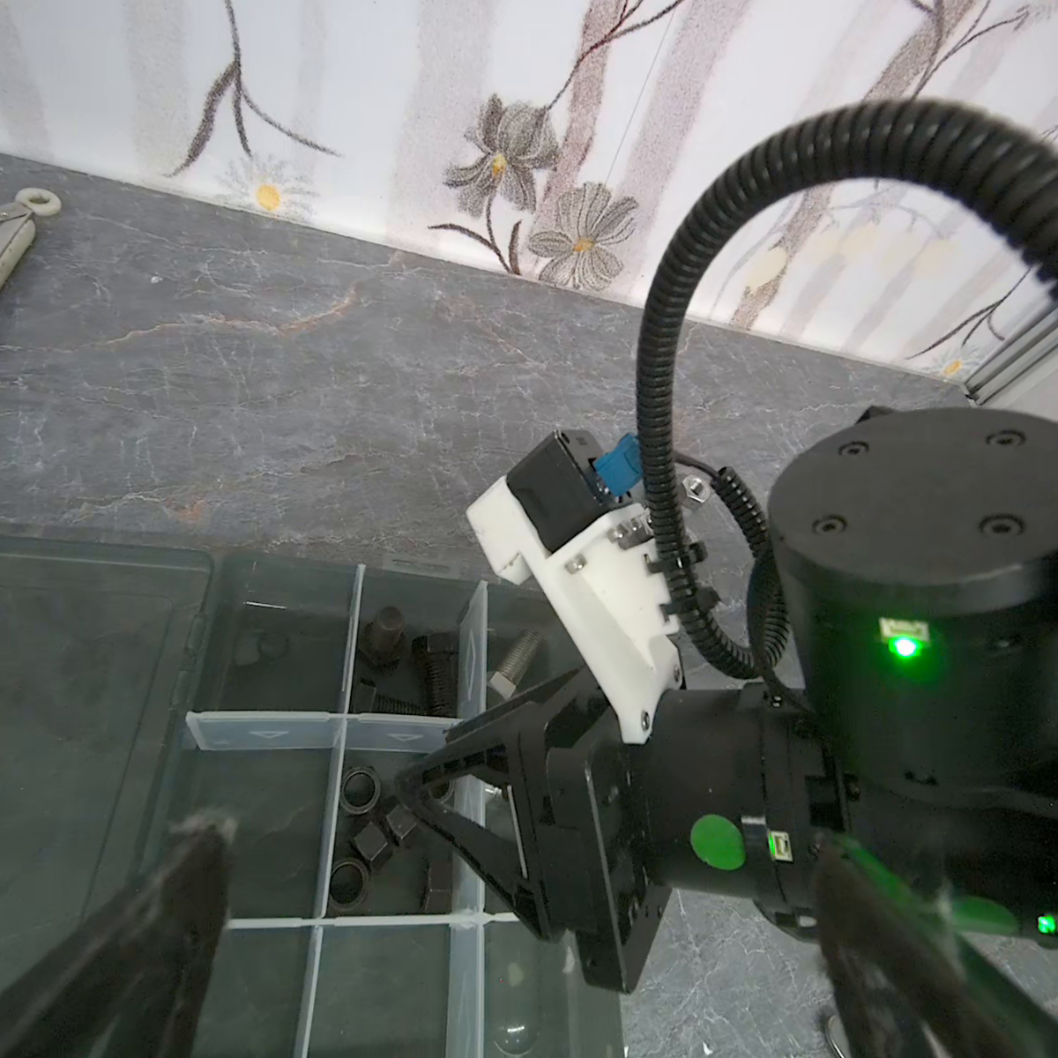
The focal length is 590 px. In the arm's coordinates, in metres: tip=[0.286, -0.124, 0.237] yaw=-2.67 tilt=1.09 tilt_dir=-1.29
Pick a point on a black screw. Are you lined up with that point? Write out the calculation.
Black screw: at (998, 526)
Spot straight below the gripper: (366, 912)
Offset right in the image ≈ 0.069 m
Offset up in the image ≈ 0.045 m
Image right, in the arm's axes = (cos(yaw), sin(yaw)) = (cos(-2.67), sin(-2.67)) = (-0.891, -0.454)
Image up, in the arm's axes = (-sin(yaw), cos(yaw)) = (0.454, -0.891)
Move = offset right × image right + offset up × image up = 0.069 × (-0.891, -0.454) + 0.045 × (0.454, -0.891) = (-0.041, -0.071) m
Goal = tip + move = (0.286, -0.124) + (-0.041, -0.071) = (0.245, -0.195) m
Distance to move = √((-0.041)² + (-0.071)²) = 0.082 m
Lined up (within 0.02 m)? 0.082 ≥ 0.02, so no
